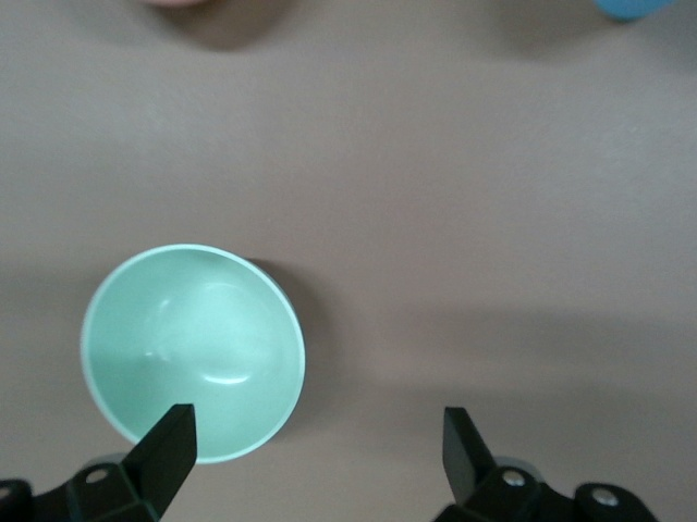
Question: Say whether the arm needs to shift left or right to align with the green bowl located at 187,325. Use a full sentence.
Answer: With respect to the fingers, the green bowl located at 187,325 is located on the left.

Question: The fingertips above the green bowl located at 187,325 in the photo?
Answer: No.

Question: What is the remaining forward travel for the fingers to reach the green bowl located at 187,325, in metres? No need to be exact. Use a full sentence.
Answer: Looking down the gripper's axis, the fingertips are behind the green bowl located at 187,325 by 0.14 metres.

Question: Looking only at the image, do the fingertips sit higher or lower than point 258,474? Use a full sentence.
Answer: The fingertips are higher in the image.

